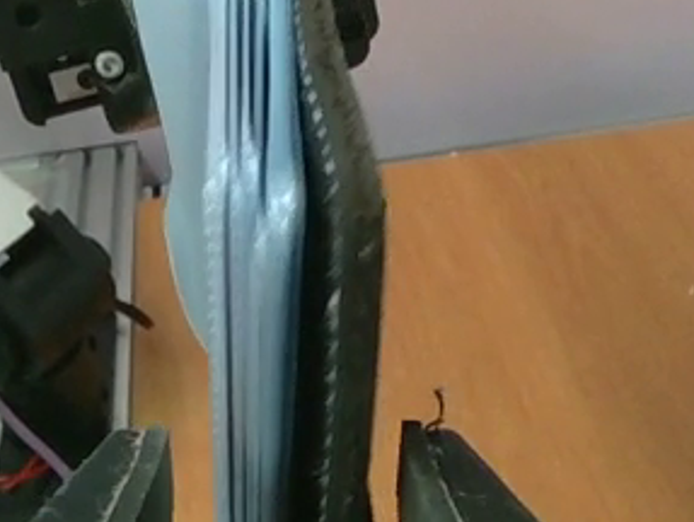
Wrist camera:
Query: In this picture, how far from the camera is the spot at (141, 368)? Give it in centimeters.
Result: Approx. 65.8 centimeters.
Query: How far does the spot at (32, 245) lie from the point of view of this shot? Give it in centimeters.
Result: Approx. 52.6 centimeters.
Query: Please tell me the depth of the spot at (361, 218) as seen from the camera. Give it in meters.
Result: Approx. 0.102 meters.
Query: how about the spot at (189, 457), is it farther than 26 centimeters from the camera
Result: Yes.
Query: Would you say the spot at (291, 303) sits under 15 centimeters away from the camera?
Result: Yes.
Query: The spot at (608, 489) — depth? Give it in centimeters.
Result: Approx. 57.1 centimeters.
